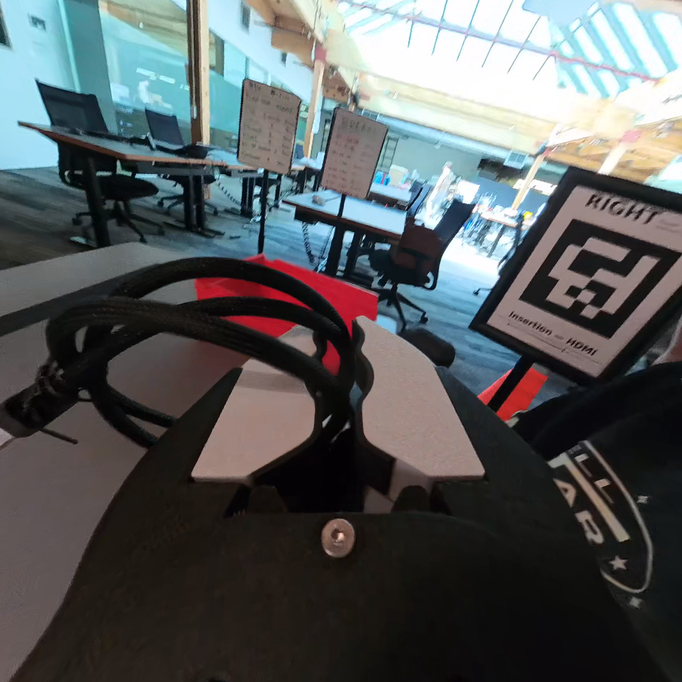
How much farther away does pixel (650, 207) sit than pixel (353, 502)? ~0.23 m
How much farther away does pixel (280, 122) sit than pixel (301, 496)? ~1.01 m
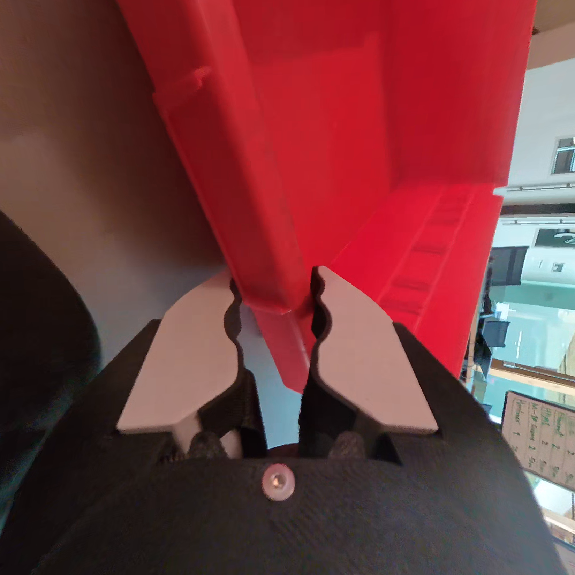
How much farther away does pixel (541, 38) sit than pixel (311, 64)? ~3.37 m
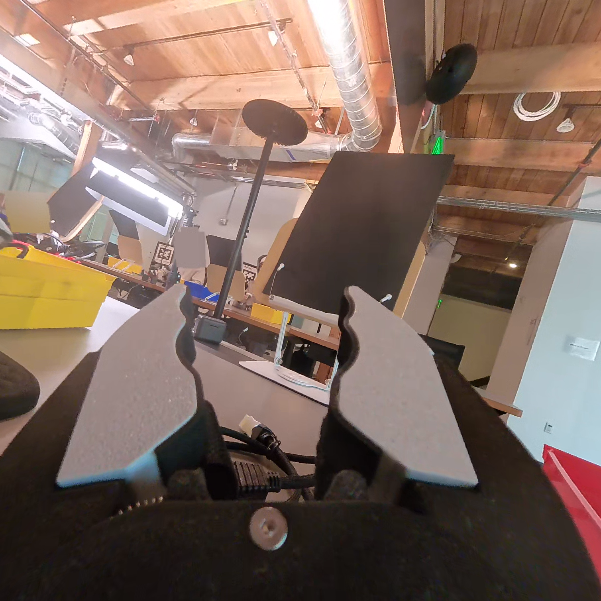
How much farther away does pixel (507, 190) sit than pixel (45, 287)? ~4.58 m
